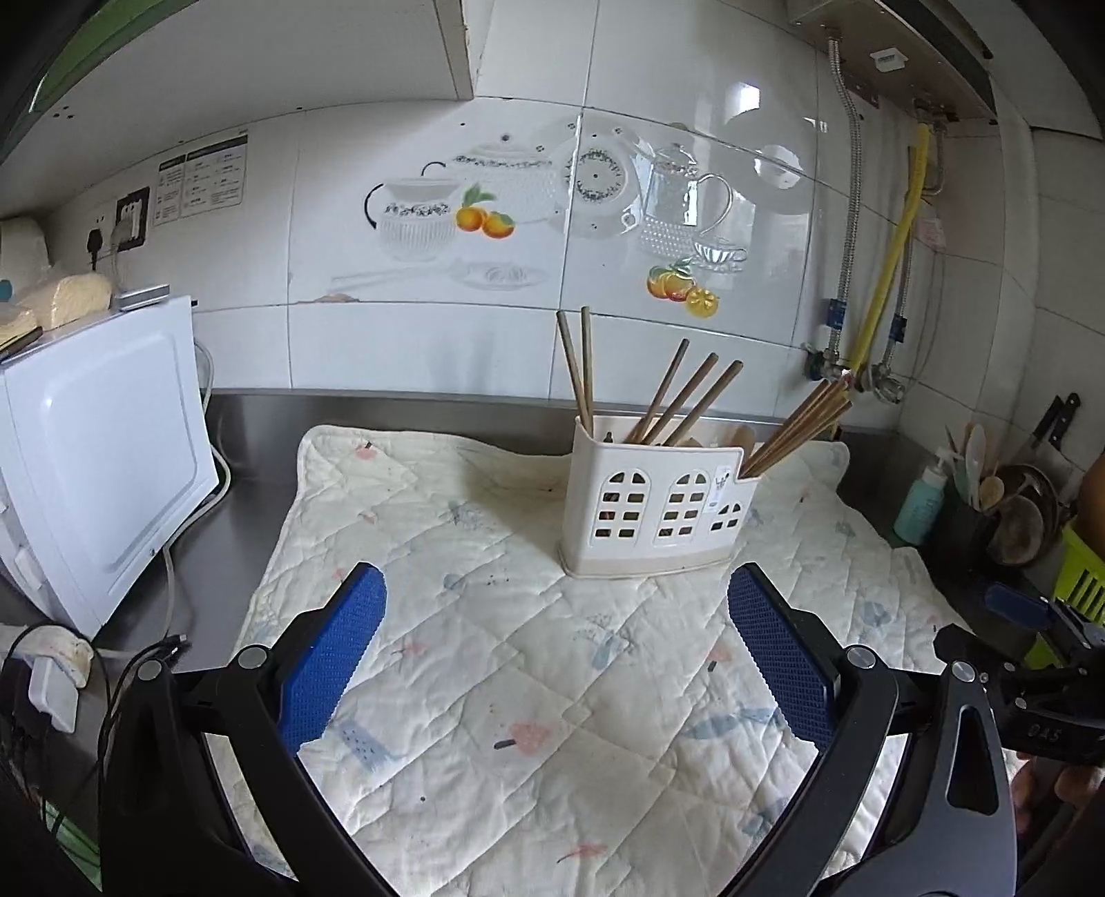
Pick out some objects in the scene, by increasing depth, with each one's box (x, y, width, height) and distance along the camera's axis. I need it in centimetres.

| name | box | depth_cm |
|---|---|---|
| white quilted mat | [239, 426, 722, 471] | 24.3 |
| wooden chopstick | [744, 390, 108, 87] | 35.2 |

